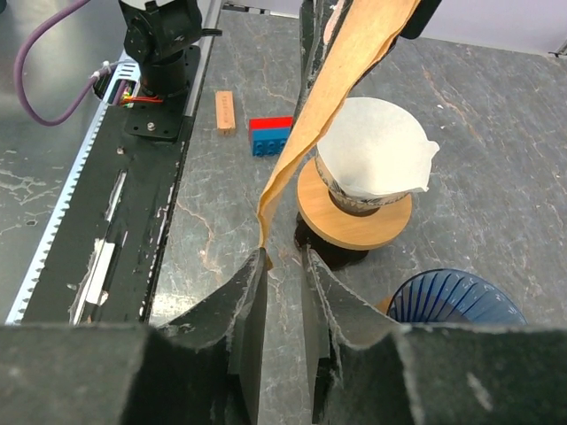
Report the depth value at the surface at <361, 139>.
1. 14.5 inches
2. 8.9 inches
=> 1.
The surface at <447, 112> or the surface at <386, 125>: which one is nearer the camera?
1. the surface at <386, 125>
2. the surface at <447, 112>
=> 1.
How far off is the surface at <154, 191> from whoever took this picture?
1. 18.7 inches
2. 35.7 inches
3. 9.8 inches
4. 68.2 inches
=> 1.
